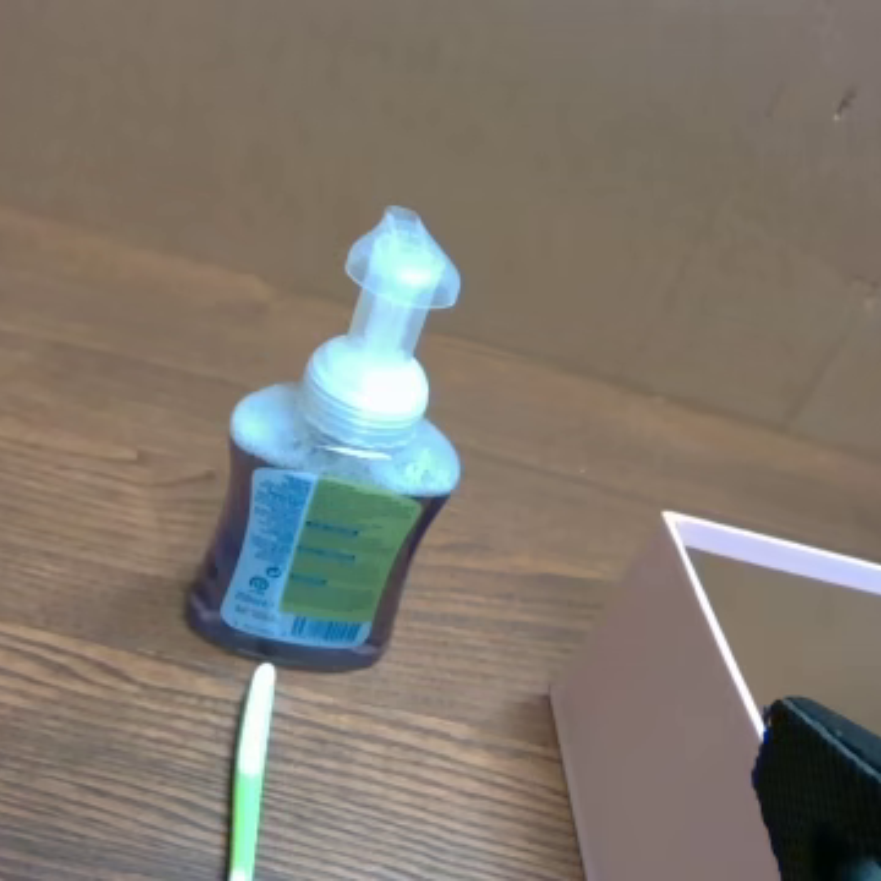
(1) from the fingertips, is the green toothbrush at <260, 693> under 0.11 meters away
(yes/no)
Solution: no
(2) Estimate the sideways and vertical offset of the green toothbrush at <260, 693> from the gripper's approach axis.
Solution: 0.041 meters left, 0.133 meters down
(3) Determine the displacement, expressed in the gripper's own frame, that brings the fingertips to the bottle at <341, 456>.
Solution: 0.011 meters left, 0.044 meters down, 0.158 meters forward
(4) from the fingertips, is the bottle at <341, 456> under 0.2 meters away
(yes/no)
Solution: yes
